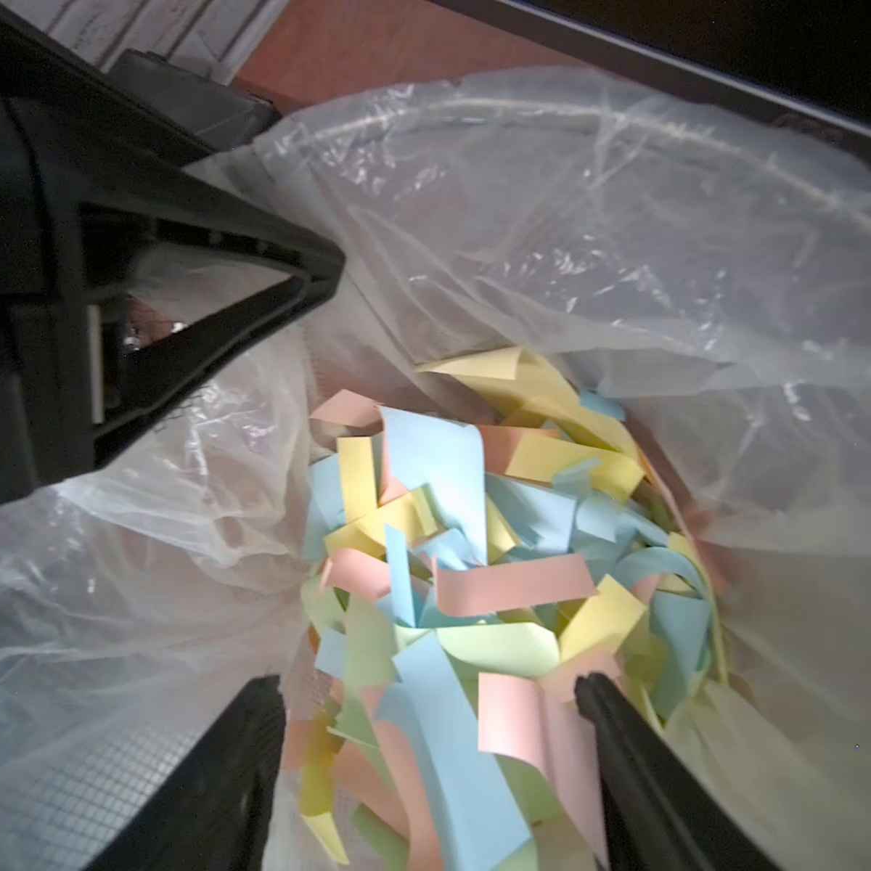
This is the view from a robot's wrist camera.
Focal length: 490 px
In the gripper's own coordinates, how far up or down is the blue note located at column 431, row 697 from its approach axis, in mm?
Down 72 millimeters
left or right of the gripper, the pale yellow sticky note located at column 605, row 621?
Right
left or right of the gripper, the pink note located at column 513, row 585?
Right
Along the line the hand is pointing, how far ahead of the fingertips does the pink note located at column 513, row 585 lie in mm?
~84 millimeters
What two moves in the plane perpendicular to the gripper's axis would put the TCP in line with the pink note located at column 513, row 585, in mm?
Right 31 millimeters; down 50 millimeters
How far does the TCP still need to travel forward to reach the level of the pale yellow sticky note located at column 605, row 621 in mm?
~73 millimeters
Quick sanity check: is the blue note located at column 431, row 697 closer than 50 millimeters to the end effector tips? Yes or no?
No
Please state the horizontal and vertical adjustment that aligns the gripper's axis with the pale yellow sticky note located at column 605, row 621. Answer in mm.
Right 66 millimeters; down 57 millimeters
